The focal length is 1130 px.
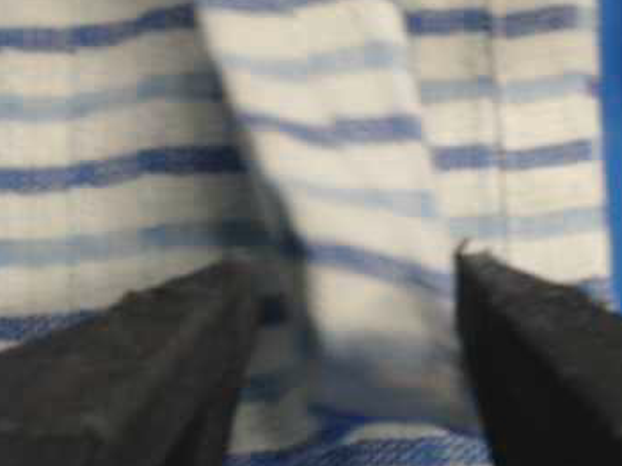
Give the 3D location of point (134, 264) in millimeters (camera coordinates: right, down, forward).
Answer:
(-28, 5, 181)

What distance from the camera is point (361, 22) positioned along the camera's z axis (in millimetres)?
168

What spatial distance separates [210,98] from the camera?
186 millimetres

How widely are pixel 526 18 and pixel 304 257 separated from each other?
6.3cm

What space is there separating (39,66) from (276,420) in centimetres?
7.0

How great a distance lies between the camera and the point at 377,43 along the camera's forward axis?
168 mm

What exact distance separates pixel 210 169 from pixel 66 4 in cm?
3.9

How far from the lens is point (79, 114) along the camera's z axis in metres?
0.187

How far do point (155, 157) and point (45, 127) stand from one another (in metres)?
0.019

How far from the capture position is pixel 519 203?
0.614ft

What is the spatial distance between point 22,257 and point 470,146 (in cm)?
7.5

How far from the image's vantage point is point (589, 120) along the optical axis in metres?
0.191

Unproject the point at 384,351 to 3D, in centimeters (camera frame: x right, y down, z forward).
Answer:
(1.1, 1.7, 16.5)

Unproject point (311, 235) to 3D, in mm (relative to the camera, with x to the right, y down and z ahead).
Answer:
(0, 0, 155)

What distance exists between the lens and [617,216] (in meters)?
0.205

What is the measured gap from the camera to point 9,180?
0.183 meters

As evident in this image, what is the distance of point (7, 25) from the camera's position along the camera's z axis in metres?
0.189

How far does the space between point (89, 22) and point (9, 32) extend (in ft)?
0.044
